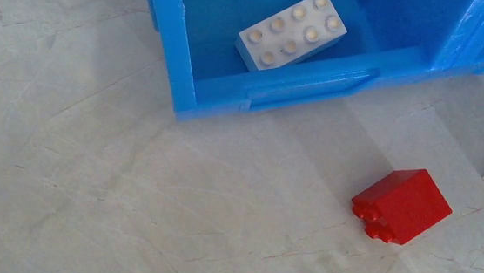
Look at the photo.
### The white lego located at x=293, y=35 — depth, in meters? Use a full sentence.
In this image, the depth of the white lego located at x=293, y=35 is roughly 0.216 meters.

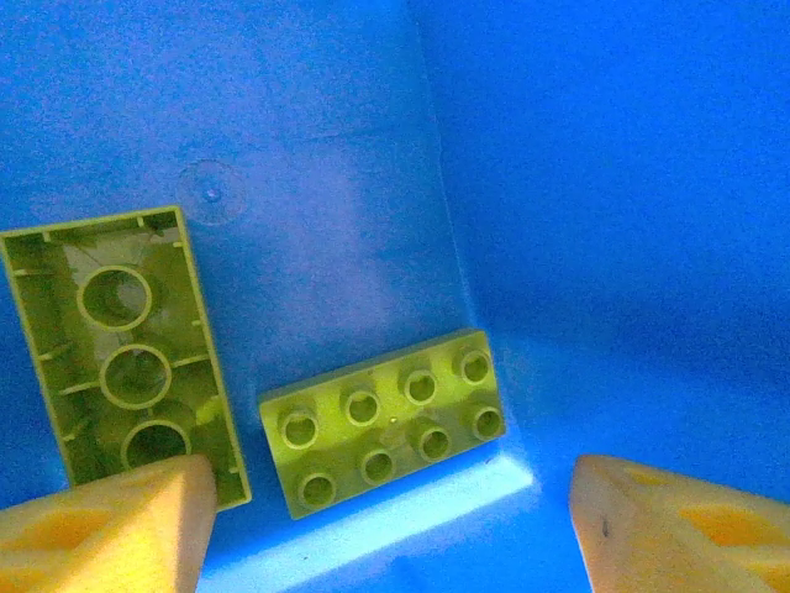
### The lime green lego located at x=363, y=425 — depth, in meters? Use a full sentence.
In this image, the depth of the lime green lego located at x=363, y=425 is roughly 0.122 meters.

